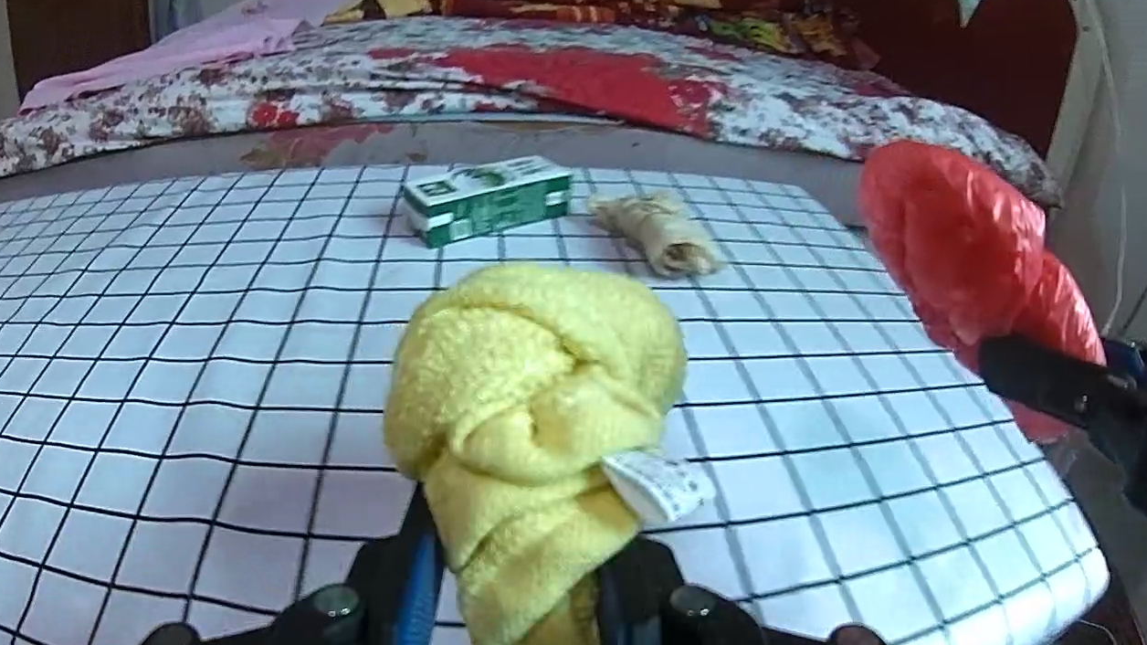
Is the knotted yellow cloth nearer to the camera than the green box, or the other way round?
The knotted yellow cloth is closest.
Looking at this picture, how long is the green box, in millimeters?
143mm end to end.
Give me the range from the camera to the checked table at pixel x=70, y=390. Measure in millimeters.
I'd say 272mm.
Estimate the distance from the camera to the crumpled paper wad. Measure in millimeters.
377mm.
